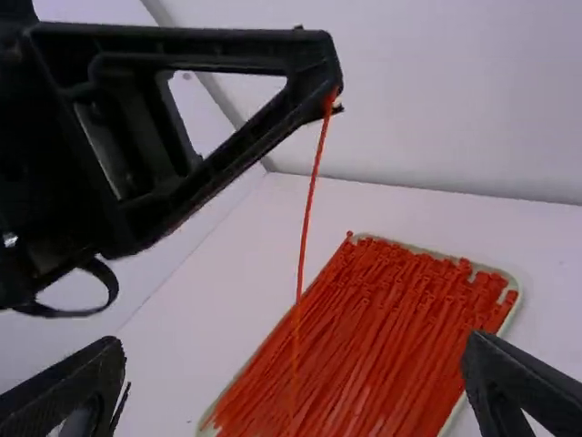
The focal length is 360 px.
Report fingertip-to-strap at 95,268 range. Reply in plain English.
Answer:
Estimated at 7.6 centimeters.
